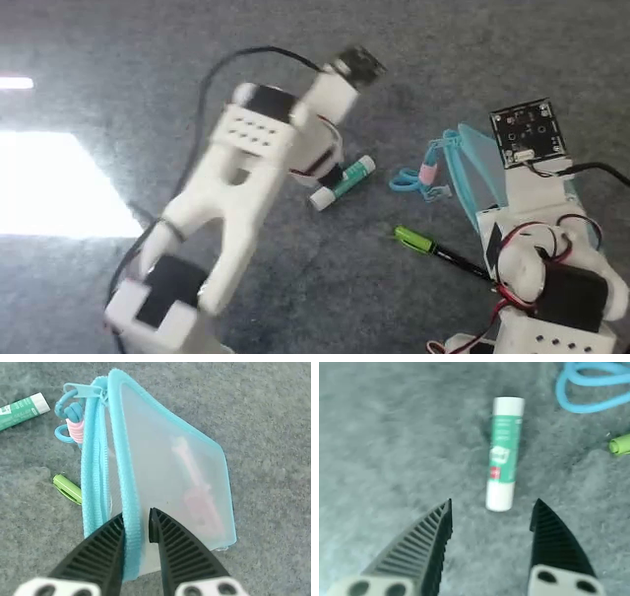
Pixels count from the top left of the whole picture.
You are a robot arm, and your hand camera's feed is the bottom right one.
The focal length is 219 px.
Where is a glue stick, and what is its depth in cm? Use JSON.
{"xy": [503, 459], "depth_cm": 15.9}
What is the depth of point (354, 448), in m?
0.184
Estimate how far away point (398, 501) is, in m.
0.189
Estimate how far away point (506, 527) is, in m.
0.186
